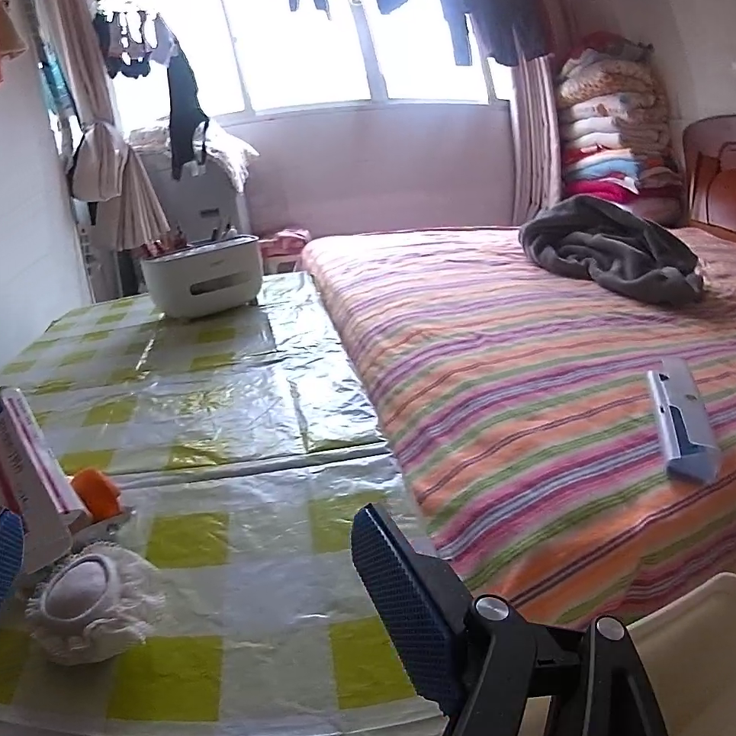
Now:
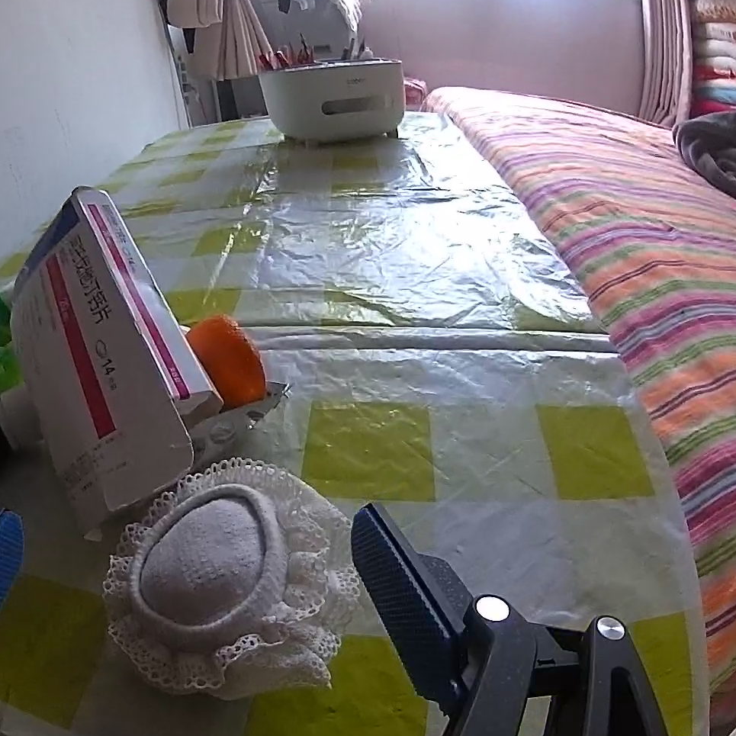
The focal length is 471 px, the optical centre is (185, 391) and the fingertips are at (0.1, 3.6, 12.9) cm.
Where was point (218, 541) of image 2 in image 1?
[83, 577]
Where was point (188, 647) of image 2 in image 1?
[70, 632]
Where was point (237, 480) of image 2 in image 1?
[95, 552]
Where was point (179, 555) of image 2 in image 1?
[64, 586]
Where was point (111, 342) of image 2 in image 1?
[24, 484]
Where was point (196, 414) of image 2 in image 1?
[75, 525]
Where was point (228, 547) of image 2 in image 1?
[88, 579]
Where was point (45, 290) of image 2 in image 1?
out of view
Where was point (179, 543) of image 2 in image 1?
[64, 582]
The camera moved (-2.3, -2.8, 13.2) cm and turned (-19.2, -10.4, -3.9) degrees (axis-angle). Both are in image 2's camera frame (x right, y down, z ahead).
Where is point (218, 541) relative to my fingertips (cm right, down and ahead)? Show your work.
In image 1: (83, 577)
Lens distortion: too large to triangulate
Depth by eye ≈ 12.6 cm
Right of the camera ≈ 0.9 cm
Down from the camera ≈ 4.2 cm
From the fingertips = (right, down, depth) - fingertips = (0.9, 4.2, 12.6) - (0.1, 3.6, 12.9) = (0.8, 0.6, -0.3) cm
Would the fingertips close on that exact spot? yes
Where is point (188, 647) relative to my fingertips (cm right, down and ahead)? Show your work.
In image 1: (70, 632)
Lens distortion: too large to triangulate
Depth by eye ≈ 11.3 cm
Right of the camera ≈ 0.1 cm
Down from the camera ≈ 6.9 cm
From the fingertips = (right, down, depth) - fingertips = (0.1, 6.9, 11.3) - (0.1, 3.6, 12.9) = (0.0, 3.3, -1.6) cm
Would the fingertips close on that exact spot? no
